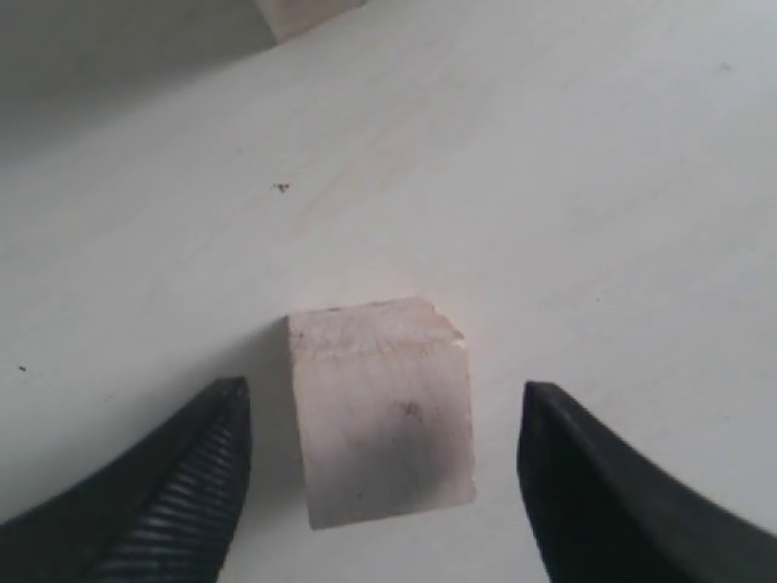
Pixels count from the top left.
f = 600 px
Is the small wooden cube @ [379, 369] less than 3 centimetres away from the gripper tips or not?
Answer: Yes
